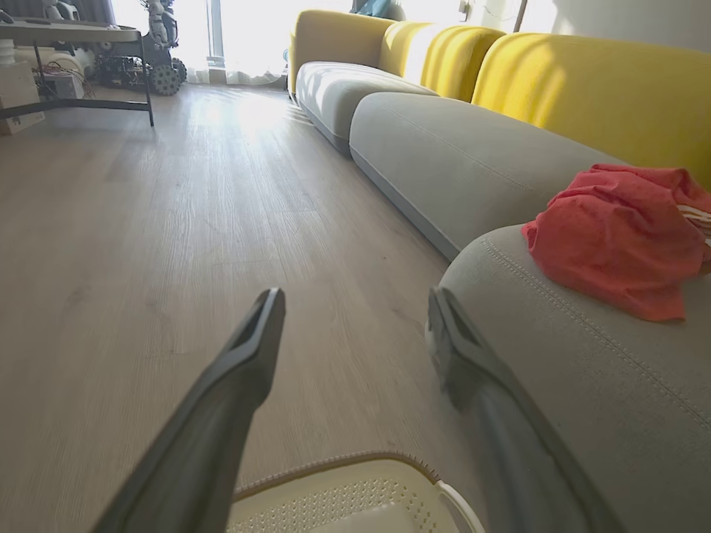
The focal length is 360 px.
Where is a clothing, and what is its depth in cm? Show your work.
Location: (621, 236)
Edges: (597, 299), (653, 168)
Apparent size = sqrt((653 - 597)^2 + (299 - 168)^2) = 142 px
Real size ≈ 17.2 cm
Depth = focal length * real size / apparent size = 360 * 17.2 / 142 = 43.6 cm
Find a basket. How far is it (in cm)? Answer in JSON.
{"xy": [339, 495], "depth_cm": 42.6}
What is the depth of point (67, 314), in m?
0.77
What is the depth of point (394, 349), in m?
0.79
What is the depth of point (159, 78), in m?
2.66
